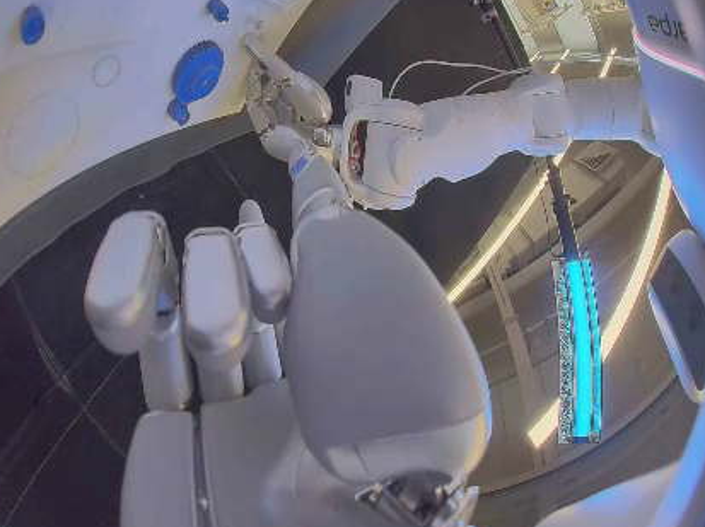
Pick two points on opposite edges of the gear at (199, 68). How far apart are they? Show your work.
True size ≈ 5.8 cm
Opposite edges: (182, 102), (212, 43)
Size in the image = √((212 - 182)² + (102 - 43)²) = 66 px
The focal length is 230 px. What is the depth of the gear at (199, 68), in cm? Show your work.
Distance from the camera = focal length · true size / size in the image = 230 · 5.8 / 66 = 20.2 cm
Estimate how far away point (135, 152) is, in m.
0.211
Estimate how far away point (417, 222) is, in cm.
112.6
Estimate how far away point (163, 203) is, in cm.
72.2
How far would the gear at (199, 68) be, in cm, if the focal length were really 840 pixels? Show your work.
Distance from the camera = focal length · true size / size in the image = 840 · 5.8 / 66 = 73.8 cm
